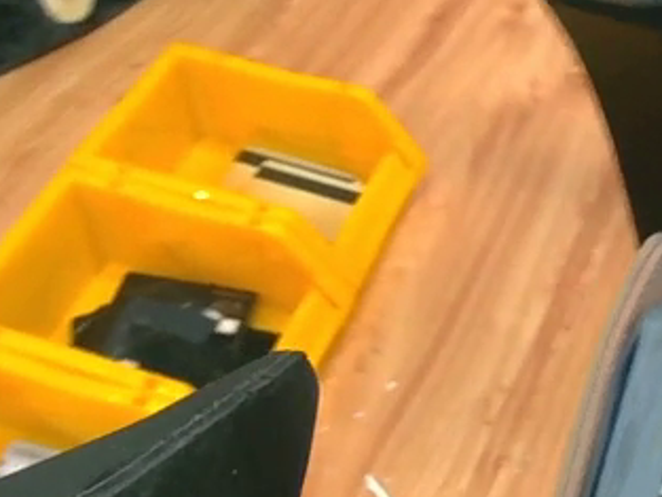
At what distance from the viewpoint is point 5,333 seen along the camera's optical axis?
51.2cm

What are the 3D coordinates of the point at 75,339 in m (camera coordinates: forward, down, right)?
(0.585, 0.053, -0.143)

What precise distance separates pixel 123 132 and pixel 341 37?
0.224 metres

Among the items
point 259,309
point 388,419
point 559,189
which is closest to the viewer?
point 388,419

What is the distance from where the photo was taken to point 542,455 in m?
0.516

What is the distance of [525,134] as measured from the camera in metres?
0.678

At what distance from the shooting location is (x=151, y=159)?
0.647 metres

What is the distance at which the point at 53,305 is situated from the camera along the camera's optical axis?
1.952ft

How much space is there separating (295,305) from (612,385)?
17.52 inches

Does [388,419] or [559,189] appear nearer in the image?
[388,419]

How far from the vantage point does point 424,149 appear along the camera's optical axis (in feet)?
2.219

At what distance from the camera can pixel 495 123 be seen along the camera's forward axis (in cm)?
68.7

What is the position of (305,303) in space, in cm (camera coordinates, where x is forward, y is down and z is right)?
(54.5, 3.2, -1.2)

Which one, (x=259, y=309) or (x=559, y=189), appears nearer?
(x=259, y=309)

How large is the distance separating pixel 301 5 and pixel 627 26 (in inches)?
26.98

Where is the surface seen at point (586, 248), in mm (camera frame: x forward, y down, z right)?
(605, 0, 173)

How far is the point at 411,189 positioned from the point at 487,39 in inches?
7.85

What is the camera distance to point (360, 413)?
548 mm

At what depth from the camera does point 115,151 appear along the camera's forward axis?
24.05 inches

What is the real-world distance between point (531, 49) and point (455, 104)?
0.301 ft

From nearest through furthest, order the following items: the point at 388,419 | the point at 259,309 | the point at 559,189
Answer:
the point at 388,419, the point at 259,309, the point at 559,189

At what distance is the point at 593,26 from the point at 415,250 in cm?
48.5
